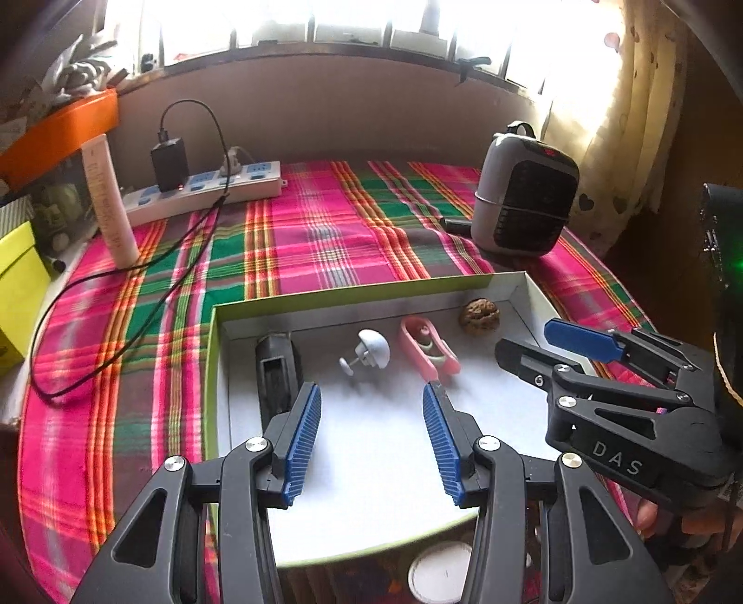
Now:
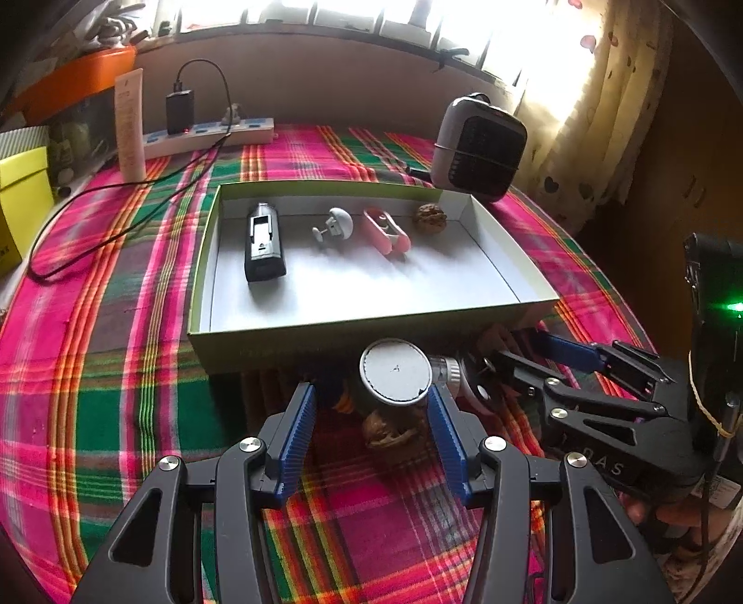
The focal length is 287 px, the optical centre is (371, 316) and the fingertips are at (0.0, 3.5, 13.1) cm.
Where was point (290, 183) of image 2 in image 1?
[305, 294]
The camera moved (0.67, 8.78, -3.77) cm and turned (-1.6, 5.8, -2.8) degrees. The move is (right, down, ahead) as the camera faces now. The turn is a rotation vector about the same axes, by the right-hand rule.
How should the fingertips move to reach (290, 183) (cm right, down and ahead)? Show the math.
Same point in image 1: (305, 294)
Lens distortion: too large to triangulate
Depth ≈ 20.8 cm
Right of the camera ≈ -6.5 cm
Down from the camera ≈ -10.7 cm
Offset = (right, down, depth) - fingertips = (-6.5, -10.7, 20.8) - (0.0, 3.5, 13.1) = (-6.5, -14.2, 7.7) cm
Is that point where the fingertips would close? no
